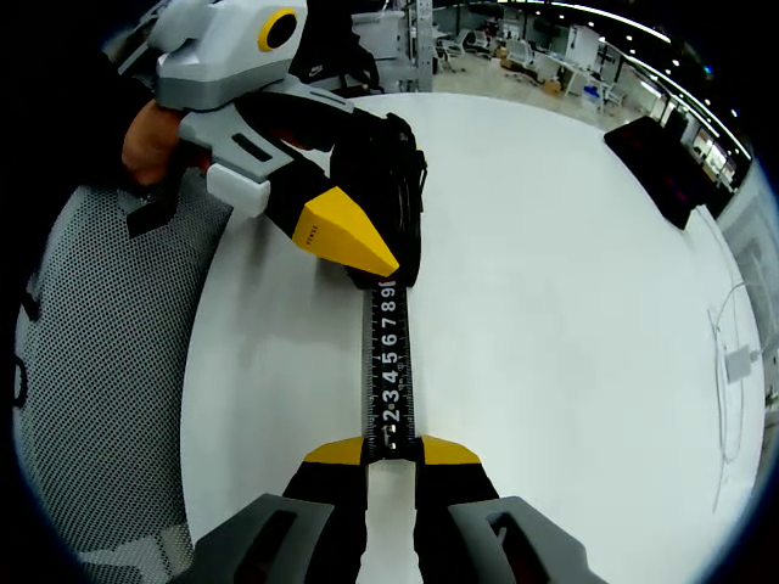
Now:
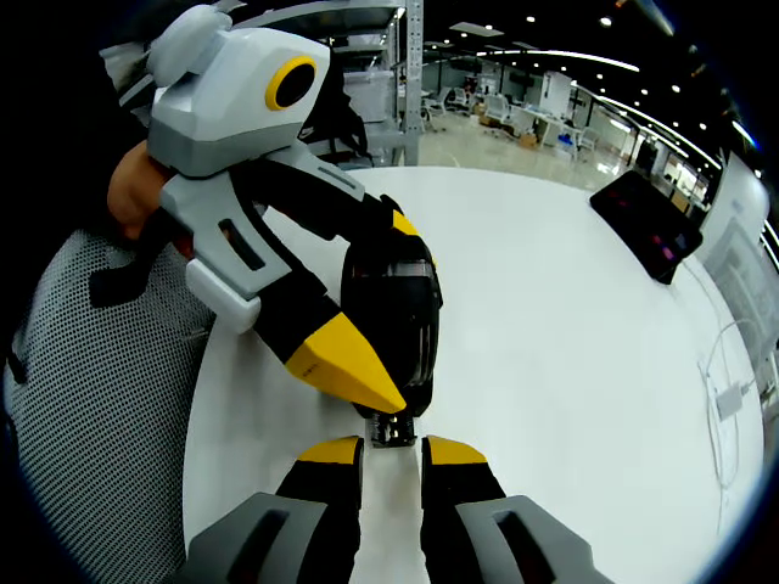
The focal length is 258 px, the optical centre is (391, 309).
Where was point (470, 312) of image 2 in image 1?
[468, 211]
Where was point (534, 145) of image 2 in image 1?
[559, 92]
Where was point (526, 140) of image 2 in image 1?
[550, 87]
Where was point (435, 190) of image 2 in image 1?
[442, 112]
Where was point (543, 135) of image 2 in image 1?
[568, 84]
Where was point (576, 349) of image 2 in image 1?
[578, 261]
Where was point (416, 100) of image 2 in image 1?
[428, 37]
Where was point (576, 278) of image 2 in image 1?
[582, 199]
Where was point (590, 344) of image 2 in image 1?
[594, 261]
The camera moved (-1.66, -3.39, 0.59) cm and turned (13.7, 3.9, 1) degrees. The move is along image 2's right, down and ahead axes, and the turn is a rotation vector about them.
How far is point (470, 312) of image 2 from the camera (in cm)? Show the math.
In image 1: (468, 211)
Lens distortion: too large to triangulate
Depth ≈ 20.4 cm
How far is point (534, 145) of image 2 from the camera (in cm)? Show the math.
In image 1: (559, 92)
Lens distortion: too large to triangulate
Depth ≈ 275.1 cm
